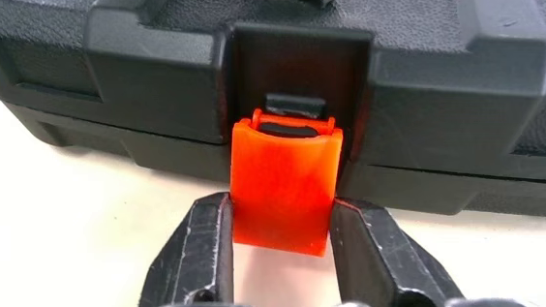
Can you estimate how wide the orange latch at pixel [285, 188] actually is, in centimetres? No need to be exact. 3
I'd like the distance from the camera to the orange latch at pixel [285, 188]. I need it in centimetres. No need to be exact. 10
